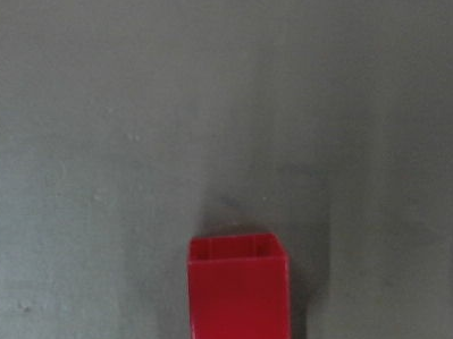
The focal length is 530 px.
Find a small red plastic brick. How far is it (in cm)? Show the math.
Pixel: (237, 271)
Edge pixels: (191, 328), (289, 323)
Size in the image = sqrt((289 - 191)^2 + (328 - 323)^2) = 98 px
Actual size: about 3.0 cm
Distance = focal length * actual size / size in the image = 530 * 3.0 / 98 = 16.2 cm
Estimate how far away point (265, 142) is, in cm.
18.7
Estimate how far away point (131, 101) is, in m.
0.185
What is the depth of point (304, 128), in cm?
18.6
